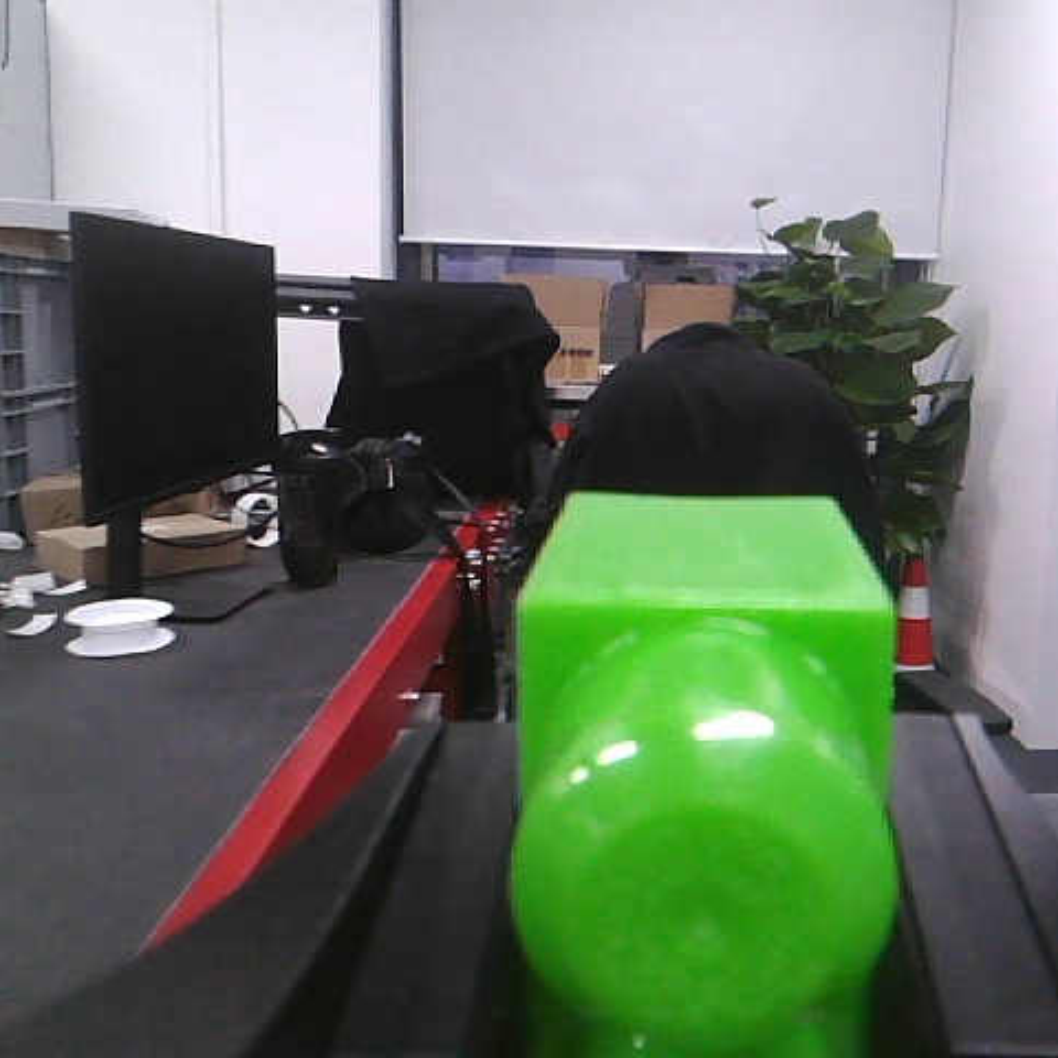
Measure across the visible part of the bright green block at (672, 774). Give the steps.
Physical span ~ 2.9 cm
Endpoints: (521, 774), (889, 774)
Apparent span = 889 - 521 = 368 px
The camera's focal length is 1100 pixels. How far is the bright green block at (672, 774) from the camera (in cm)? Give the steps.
Distance = focal length * physical span / apparent span = 1100 * 2.9 / 368 = 8.7 cm
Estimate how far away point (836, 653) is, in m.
0.088
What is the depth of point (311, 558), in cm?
151.3
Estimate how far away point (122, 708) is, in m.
1.037
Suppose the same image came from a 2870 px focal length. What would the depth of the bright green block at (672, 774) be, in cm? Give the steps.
Distance = focal length * physical span / apparent span = 2870 * 2.9 / 368 = 22.6 cm
